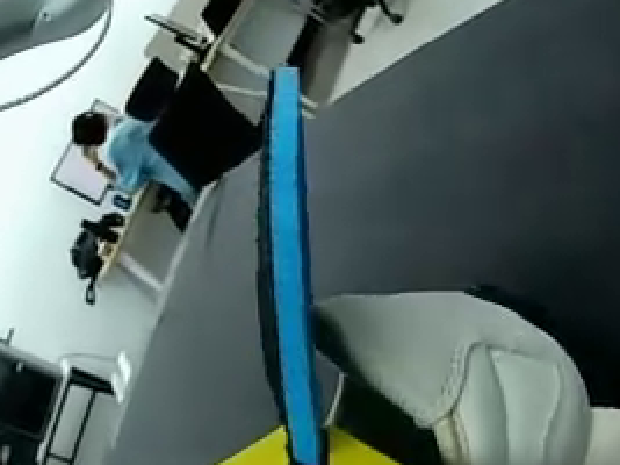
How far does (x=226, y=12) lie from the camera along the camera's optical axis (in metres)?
2.985

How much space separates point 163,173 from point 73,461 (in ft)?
6.238

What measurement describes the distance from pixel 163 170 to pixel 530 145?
1.970 metres

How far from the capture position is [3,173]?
2551 millimetres

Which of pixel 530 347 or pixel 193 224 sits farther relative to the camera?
pixel 193 224

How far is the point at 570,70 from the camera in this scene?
9.72 inches

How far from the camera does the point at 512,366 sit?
117 millimetres

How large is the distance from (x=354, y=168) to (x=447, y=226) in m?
0.157

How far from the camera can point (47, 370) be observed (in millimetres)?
2206

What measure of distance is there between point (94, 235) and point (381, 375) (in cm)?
269.7

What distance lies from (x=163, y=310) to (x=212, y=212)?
18.5 cm

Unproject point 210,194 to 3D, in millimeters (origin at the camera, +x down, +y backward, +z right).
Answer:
(-69, -871, -180)

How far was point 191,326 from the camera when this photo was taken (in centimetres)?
62.7

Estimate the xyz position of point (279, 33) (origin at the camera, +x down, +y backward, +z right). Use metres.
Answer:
(-1.594, -3.714, -0.242)

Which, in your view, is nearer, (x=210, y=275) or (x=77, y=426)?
(x=210, y=275)

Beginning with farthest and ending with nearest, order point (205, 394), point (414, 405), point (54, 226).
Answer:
point (54, 226), point (205, 394), point (414, 405)

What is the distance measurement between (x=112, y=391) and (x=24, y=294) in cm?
78.3

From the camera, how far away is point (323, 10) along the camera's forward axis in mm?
3803

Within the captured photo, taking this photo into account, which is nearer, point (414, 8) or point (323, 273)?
point (323, 273)

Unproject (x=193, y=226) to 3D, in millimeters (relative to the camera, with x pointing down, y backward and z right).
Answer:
(-11, -869, -209)

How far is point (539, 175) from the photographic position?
0.784 feet

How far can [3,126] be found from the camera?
2.580 m

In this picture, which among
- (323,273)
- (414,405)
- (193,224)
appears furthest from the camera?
(193,224)
